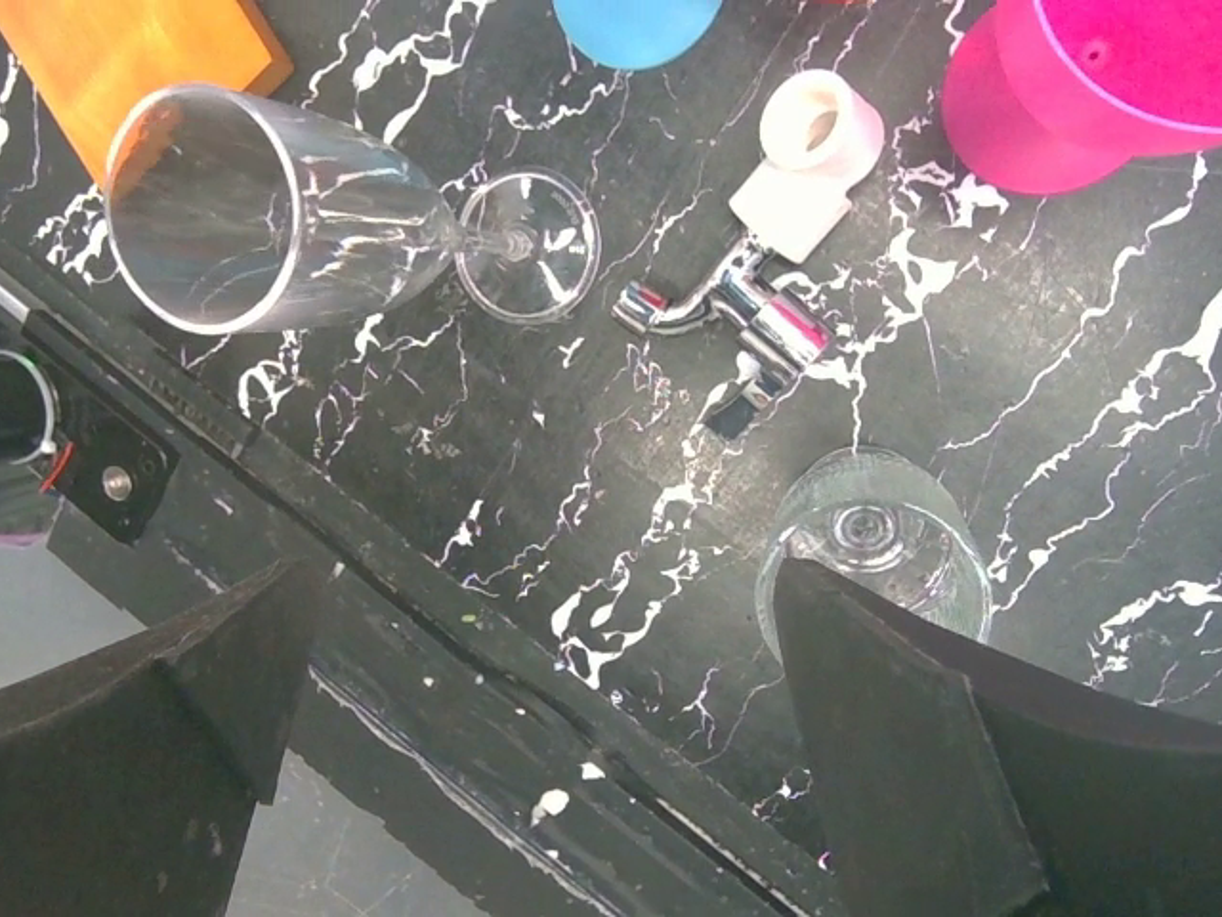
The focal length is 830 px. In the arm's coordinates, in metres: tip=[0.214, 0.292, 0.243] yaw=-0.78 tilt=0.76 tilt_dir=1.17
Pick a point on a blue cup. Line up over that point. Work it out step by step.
Blue cup: pixel (617, 39)
Going straight down, the gripper lands at: (718, 420)
Gap right in the image ≈ -0.046 m
Gap up in the image ≈ 0.159 m
Image right, in the arm's axes = (cos(yaw), sin(yaw)) = (cos(-0.78), sin(-0.78)) = (0.711, -0.703)
Image up, in the arm's axes = (-sin(yaw), cos(yaw)) = (0.703, 0.711)
Move = gap right · image right + gap up · image up = -0.046 · (0.711, -0.703) + 0.159 · (0.703, 0.711) = (0.079, 0.145) m
Goal = tip + move = (0.214, 0.292) + (0.079, 0.145) = (0.293, 0.437) m
Length of the move = √(0.079² + 0.145²) = 0.165 m
Already lined up (within 0.02 m)? 0.165 ≥ 0.02, so no
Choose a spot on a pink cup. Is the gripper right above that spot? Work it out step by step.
Pink cup: pixel (1051, 100)
Going straight down, the gripper lands at: (718, 420)
Gap right in the image ≈ 0.091 m
Gap up in the image ≈ 0.093 m
Image right, in the arm's axes = (cos(yaw), sin(yaw)) = (cos(-0.78), sin(-0.78)) = (0.711, -0.703)
Image up, in the arm's axes = (-sin(yaw), cos(yaw)) = (0.703, 0.711)
Move = gap right · image right + gap up · image up = 0.091 · (0.711, -0.703) + 0.093 · (0.703, 0.711) = (0.130, 0.002) m
Goal = tip + move = (0.214, 0.292) + (0.130, 0.002) = (0.344, 0.294) m
Length of the move = √(0.130² + 0.002²) = 0.130 m
Lined up (within 0.02 m)? 0.130 ≥ 0.02, so no
